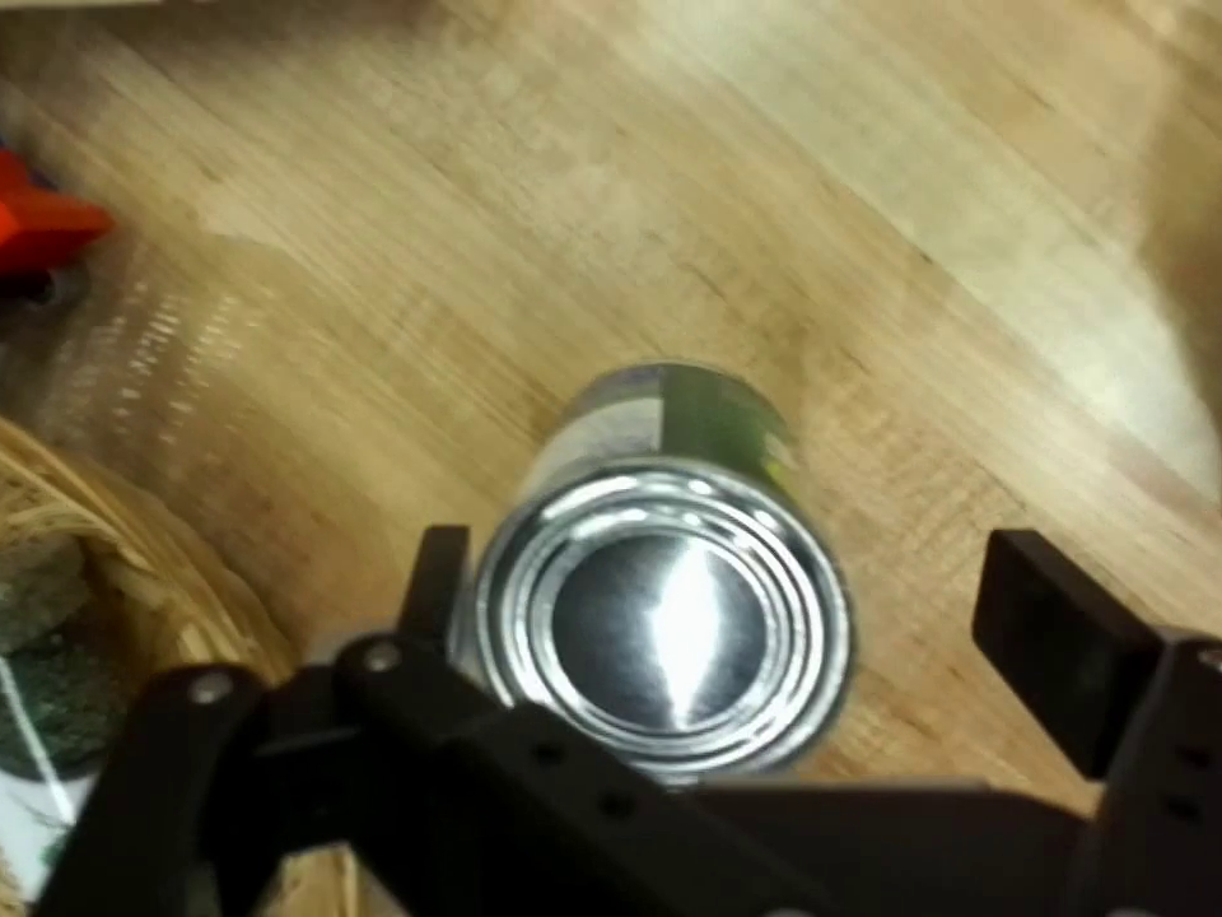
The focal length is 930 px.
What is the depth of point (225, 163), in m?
0.224
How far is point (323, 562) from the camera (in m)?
0.256
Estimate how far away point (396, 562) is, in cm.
25.2
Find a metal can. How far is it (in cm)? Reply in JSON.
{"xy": [653, 619], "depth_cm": 15.4}
